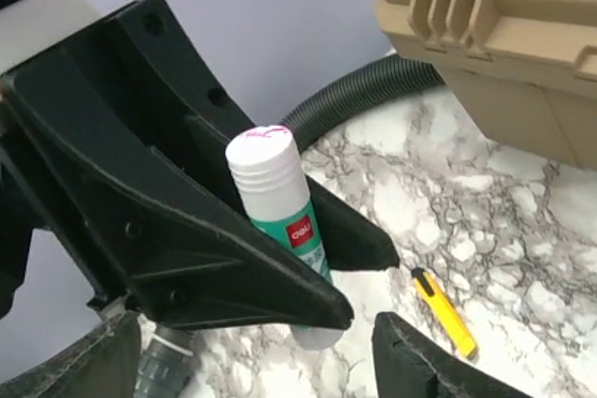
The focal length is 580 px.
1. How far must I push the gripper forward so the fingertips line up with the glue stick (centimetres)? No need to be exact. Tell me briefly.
Around 4 cm forward.
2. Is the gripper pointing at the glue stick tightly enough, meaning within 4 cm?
yep
